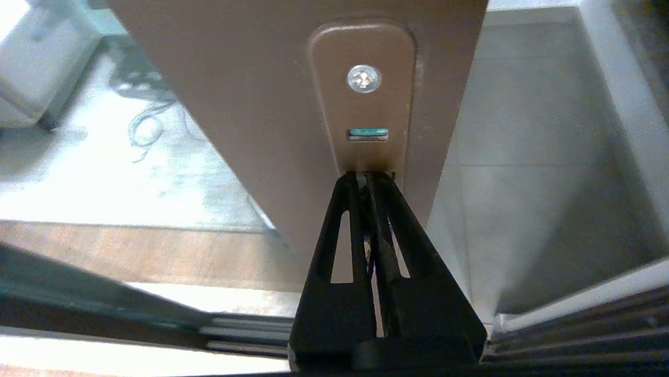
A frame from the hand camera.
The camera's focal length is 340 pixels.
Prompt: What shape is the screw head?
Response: Round

Prompt: Could you estimate how far the point at column 445, row 245 is from the camera? Reply in plain English.
Response: Close to 1.23 m.

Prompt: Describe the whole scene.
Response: A black gripper reaches toward a brown panel that has a raised fitting with a screw and a small slot. Grey tiled floor is visible to the right, and a wood-look strip and a paler floor area with a thin cable are to the left. Dark rails run across the lower part of the view.

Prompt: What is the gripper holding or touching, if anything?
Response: The black gripper's tips are at the lower end of a brown fitting on the edge of a brown panel.

Prompt: camera to the tiled balcony floor seen at column 528, row 209 distance pls
Reply in plain English.
Response: Depth: 1.24 m.

